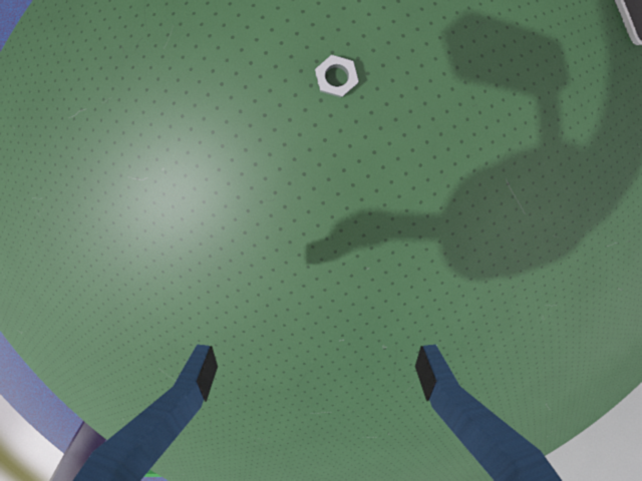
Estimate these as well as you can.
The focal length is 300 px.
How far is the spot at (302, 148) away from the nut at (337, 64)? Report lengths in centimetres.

4.1cm.

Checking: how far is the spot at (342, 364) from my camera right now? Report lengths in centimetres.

17.9cm.

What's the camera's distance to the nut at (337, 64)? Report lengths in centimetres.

11.0cm.

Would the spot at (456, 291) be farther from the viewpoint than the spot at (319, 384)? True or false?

False.

